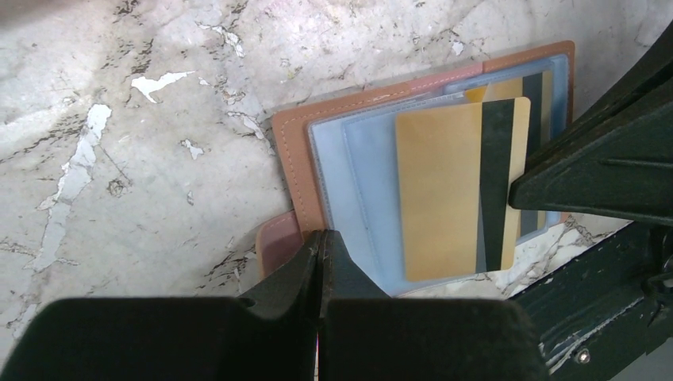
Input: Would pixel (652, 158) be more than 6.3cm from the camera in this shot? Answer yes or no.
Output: Yes
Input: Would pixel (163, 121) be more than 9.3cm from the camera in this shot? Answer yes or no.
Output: Yes
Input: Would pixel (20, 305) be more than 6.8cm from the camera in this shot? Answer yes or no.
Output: Yes
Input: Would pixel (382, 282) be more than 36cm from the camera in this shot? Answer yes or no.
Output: No
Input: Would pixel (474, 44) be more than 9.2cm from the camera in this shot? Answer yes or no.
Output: Yes
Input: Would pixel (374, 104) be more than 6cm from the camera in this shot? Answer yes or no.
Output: Yes
